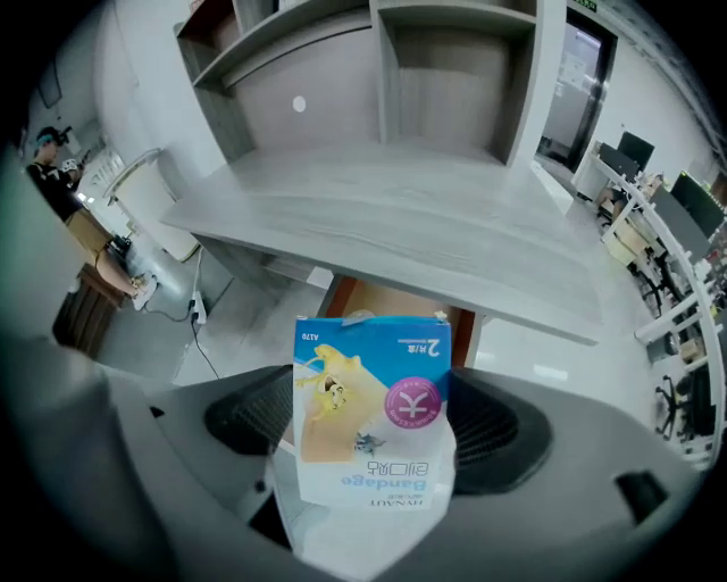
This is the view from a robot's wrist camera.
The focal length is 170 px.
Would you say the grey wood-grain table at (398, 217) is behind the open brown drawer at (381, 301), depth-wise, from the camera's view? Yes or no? no
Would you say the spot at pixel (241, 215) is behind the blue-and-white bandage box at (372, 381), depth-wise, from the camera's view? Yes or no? yes
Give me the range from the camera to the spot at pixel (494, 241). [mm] ~142 millimeters
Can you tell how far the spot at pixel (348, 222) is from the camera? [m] ~0.171 meters
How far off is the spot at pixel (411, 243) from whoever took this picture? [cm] ~14.7 centimeters
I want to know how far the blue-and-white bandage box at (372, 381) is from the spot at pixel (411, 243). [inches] ~4.5 inches
